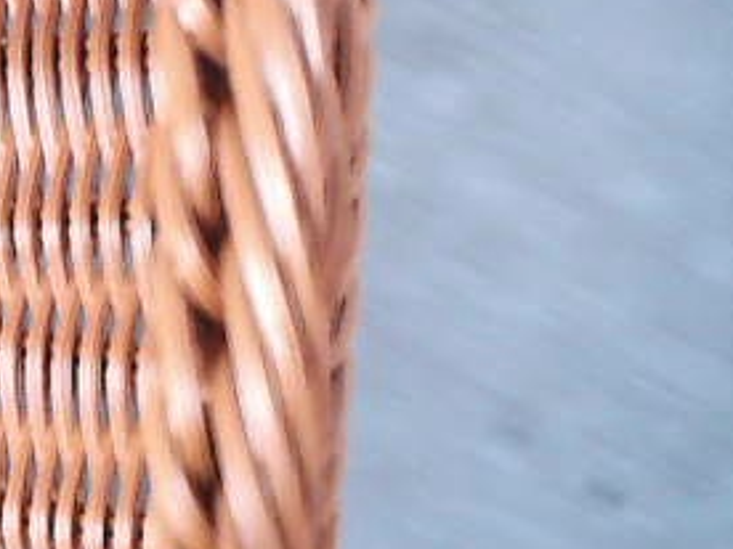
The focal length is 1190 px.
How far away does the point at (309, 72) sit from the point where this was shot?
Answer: Roughly 9.1 centimeters.
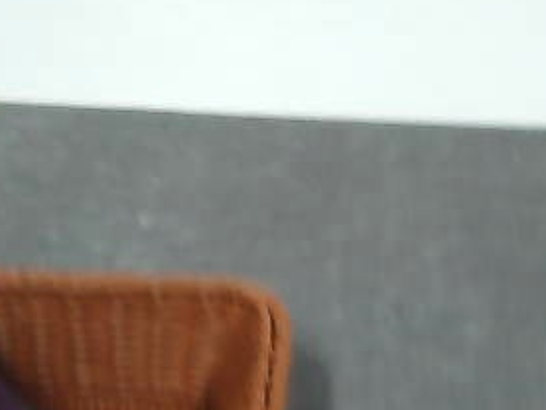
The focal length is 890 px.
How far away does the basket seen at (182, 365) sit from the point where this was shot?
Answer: Roughly 43.2 centimeters.
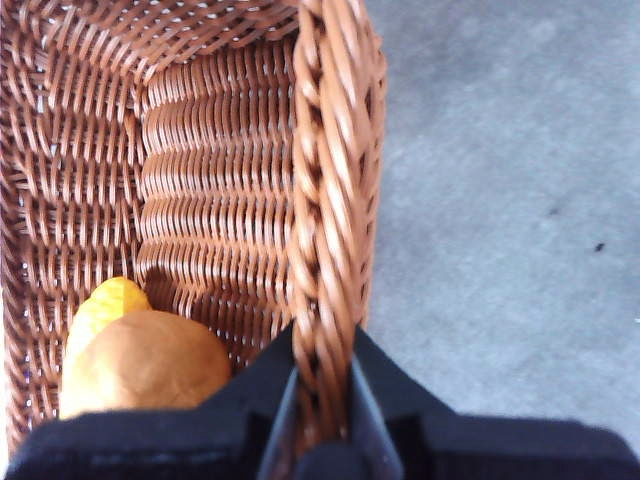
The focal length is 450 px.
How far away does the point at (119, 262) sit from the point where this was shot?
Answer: Roughly 23.8 centimeters.
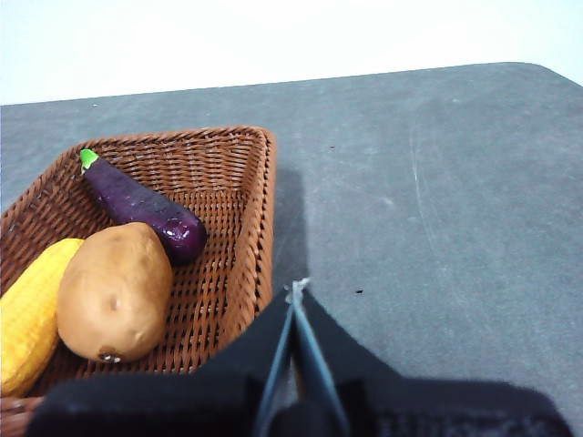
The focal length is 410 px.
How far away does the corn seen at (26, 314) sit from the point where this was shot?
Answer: Roughly 22.3 centimeters.
